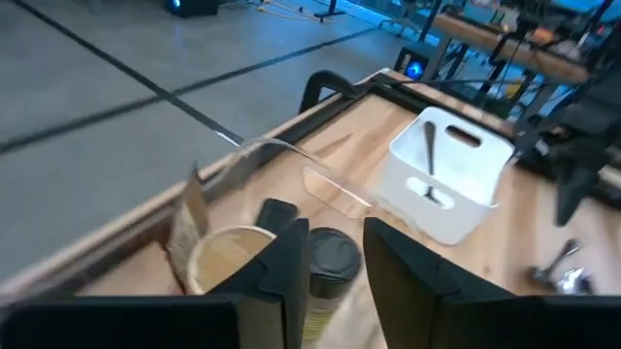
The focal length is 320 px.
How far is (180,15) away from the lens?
3150mm

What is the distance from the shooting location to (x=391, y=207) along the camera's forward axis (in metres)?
0.407

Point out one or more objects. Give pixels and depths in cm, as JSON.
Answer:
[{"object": "dark-lidded jar", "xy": [330, 254], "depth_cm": 20.3}]

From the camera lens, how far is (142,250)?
0.952 ft

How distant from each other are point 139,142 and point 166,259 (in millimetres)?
1600

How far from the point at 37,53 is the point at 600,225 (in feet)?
9.545

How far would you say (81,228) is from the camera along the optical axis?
1.234 m

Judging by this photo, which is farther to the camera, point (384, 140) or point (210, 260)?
point (384, 140)

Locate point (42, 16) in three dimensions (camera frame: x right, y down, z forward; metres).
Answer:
(-2.148, -1.278, 2.476)

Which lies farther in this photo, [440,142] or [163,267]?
[440,142]

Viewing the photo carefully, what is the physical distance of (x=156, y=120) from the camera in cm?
183.4

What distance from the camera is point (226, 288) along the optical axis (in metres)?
0.061

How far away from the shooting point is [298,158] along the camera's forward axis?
45.2 centimetres

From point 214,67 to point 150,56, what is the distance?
0.476 metres

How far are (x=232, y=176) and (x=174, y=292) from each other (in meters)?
0.148

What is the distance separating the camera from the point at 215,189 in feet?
1.173

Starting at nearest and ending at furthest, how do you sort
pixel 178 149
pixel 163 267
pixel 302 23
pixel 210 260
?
pixel 210 260
pixel 163 267
pixel 178 149
pixel 302 23

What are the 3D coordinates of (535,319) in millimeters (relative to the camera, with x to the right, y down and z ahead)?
(26, 17, 37)
